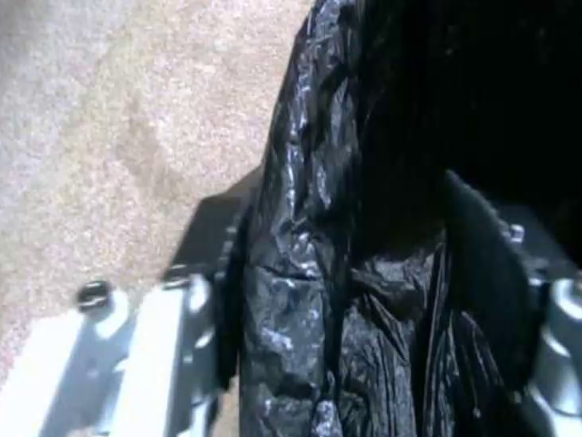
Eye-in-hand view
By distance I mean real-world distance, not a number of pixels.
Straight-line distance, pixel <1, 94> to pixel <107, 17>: 109mm.
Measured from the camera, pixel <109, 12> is 406mm away.
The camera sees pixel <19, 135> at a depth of 376mm.
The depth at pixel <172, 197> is 368mm.
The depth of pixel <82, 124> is 381mm.
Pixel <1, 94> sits 382mm from the camera.
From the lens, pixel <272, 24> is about 409mm away.
